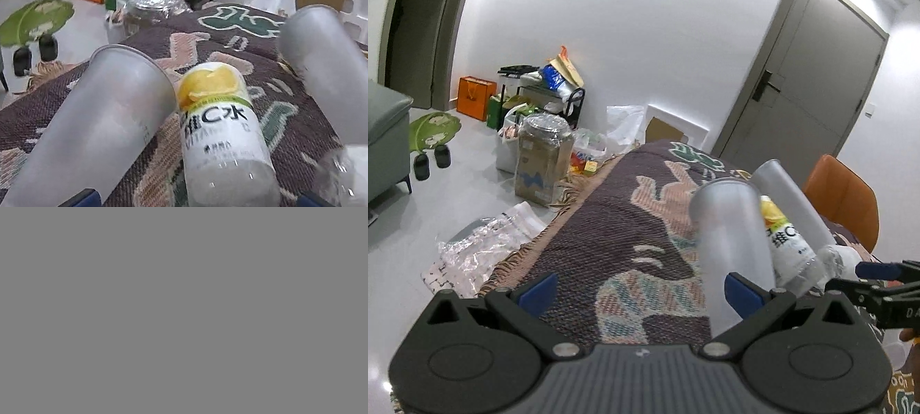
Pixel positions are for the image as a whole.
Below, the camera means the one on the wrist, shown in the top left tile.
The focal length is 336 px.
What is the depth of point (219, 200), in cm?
21.2
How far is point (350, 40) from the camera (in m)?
0.308
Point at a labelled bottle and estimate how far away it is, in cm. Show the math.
Position in the image: (223, 149)
Edges: (182, 153), (265, 142)
Size in pixels = sqrt((265 - 182)**2 + (153 - 142)**2) = 84 px
Physical size ~ 5.9 cm
Depth = focal length * physical size / size in pixels = 336 * 5.9 / 84 = 23.6 cm
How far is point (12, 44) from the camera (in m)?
1.911
